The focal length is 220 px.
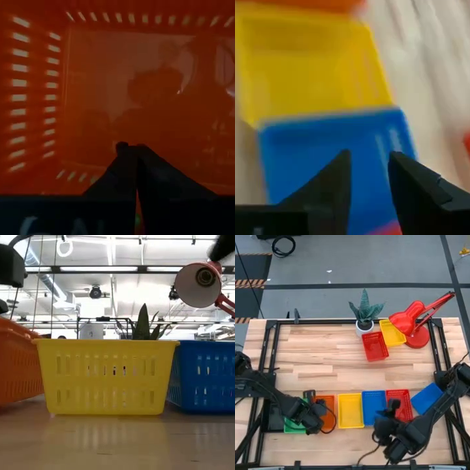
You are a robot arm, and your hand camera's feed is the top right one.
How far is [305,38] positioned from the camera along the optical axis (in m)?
0.261

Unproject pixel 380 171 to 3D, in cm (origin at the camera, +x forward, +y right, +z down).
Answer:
(27.4, 3.4, 6.6)

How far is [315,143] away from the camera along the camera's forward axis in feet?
0.805

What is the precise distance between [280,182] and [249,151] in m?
0.043

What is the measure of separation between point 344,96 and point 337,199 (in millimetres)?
234

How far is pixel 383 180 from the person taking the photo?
272 mm

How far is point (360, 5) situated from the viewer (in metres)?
0.282

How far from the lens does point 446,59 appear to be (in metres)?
0.432

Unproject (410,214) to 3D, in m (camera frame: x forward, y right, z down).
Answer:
(0.078, 0.020, 0.034)

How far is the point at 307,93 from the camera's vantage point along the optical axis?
268mm

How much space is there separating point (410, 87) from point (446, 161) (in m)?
0.130

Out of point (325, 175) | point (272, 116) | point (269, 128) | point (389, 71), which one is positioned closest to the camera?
point (325, 175)

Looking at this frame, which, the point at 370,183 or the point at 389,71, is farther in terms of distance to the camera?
the point at 389,71

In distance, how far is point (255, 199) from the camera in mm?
211

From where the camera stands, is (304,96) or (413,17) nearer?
(304,96)

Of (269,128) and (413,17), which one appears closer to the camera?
(269,128)

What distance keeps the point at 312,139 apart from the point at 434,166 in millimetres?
197

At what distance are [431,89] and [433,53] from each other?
0.082m

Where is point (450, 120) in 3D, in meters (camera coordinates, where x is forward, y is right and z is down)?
(0.383, 0.168, 0.005)

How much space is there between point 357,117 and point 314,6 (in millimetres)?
190

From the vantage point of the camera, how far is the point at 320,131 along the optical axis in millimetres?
227

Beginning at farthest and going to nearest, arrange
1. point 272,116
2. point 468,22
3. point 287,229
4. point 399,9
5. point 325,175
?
point 468,22
point 399,9
point 272,116
point 325,175
point 287,229

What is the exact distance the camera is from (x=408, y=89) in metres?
0.356
